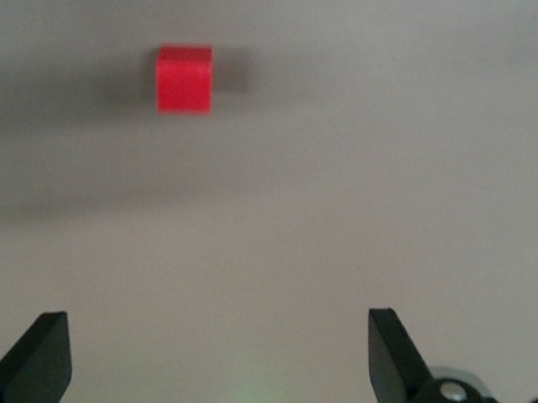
The red cube is how far from the camera, in inches? Answer in a sentence.
I'd say 12.9 inches.
Any idea how wide the red cube is, in inches? Tell me briefly.
1.4 inches, roughly.
